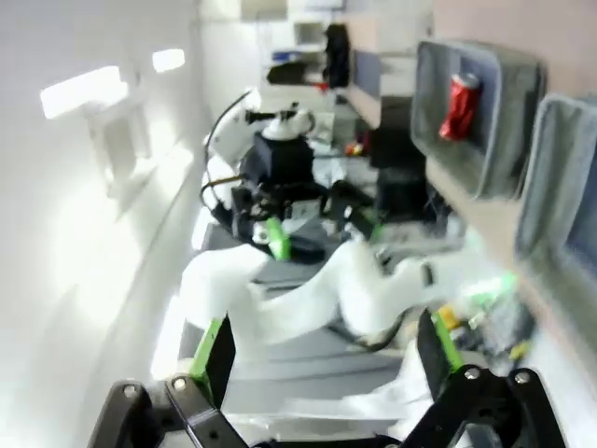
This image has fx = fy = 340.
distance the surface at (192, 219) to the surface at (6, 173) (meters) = 3.20
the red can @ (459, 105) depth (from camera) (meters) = 0.53
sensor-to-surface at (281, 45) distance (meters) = 5.19
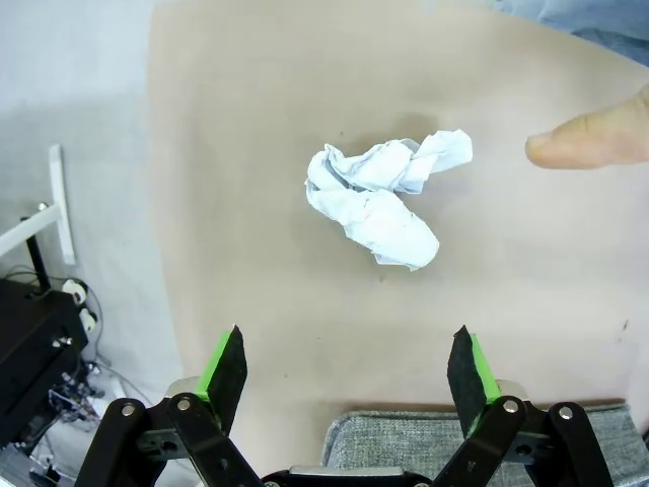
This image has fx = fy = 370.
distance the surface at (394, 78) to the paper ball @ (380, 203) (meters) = 0.06
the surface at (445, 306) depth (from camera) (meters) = 0.20
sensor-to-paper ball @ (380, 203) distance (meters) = 0.14
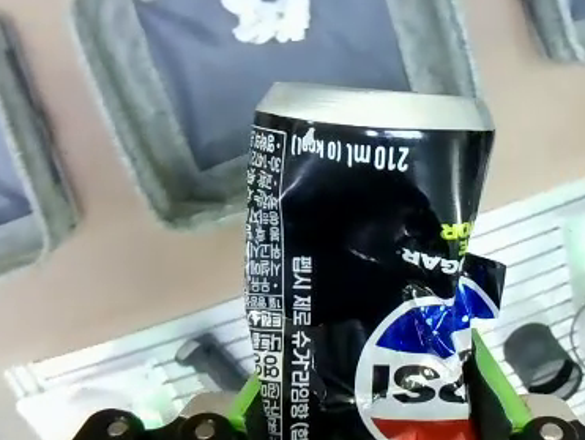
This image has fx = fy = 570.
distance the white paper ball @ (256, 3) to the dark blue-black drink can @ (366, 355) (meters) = 0.40
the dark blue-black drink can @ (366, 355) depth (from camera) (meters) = 0.11
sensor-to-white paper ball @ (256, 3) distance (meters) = 0.45
